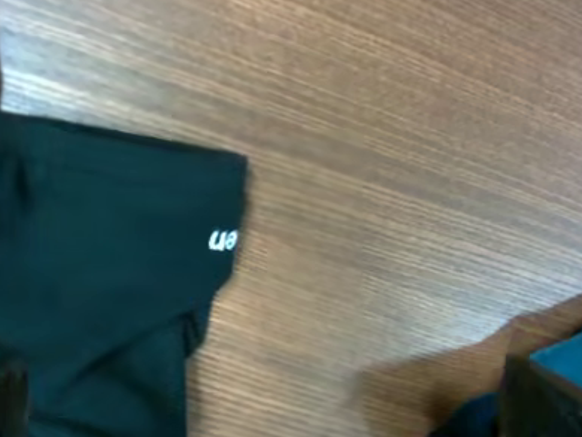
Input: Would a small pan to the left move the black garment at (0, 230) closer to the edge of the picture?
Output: no
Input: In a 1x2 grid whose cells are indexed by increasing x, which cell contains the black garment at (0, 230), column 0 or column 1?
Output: column 0
